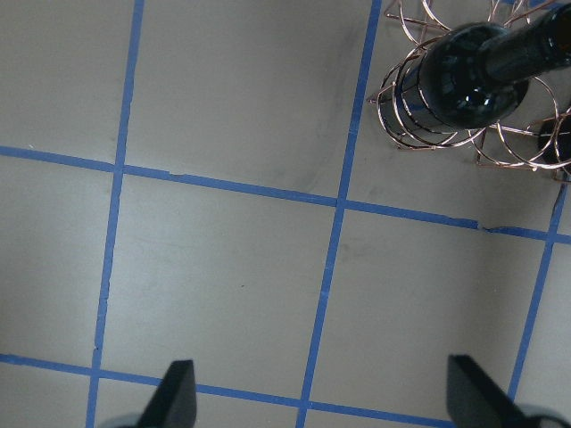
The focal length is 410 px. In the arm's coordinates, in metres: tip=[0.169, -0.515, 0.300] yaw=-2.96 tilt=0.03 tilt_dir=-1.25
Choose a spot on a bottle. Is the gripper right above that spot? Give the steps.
Bottle: pixel (470, 78)
Spot straight below the gripper: (300, 248)
Offset right in the picture ≈ 0.107 m
Offset up in the picture ≈ 0.137 m
Picture right, in the arm's axes = (cos(yaw), sin(yaw)) = (cos(-2.96), sin(-2.96)) = (-0.984, -0.181)
Picture up, in the arm's axes = (-sin(yaw), cos(yaw)) = (0.181, -0.984)
Move = offset right × picture right + offset up × picture up = 0.107 × (-0.984, -0.181) + 0.137 × (0.181, -0.984) = (-0.080, -0.154) m
New position = tip + move = (0.169, -0.515) + (-0.080, -0.154) = (0.089, -0.669) m
Distance to move = √((-0.080)² + (-0.154)²) = 0.174 m
Lined up (within 0.02 m)? 0.174 ≥ 0.02, so no
